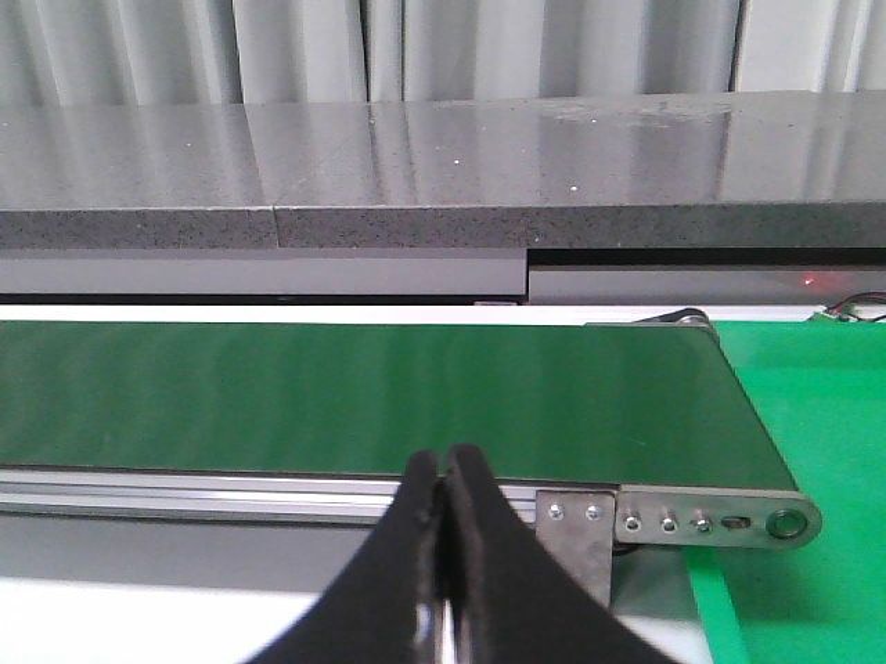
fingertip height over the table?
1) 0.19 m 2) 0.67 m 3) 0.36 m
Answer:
1
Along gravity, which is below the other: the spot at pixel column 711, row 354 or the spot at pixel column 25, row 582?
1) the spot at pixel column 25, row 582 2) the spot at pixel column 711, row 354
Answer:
1
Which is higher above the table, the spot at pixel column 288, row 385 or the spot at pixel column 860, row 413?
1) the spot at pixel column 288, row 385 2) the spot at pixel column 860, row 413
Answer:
1
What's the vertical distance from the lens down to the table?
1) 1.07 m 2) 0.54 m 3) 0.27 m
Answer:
3
